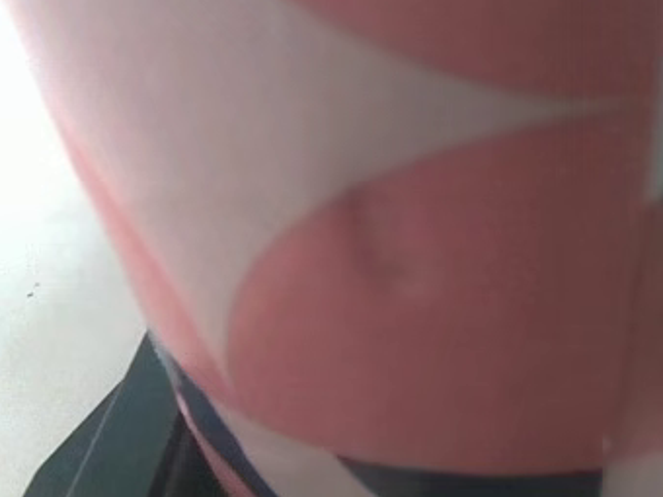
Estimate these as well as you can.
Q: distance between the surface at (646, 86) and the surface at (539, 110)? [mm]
Approximately 6 millimeters.
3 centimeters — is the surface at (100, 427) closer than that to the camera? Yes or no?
No.
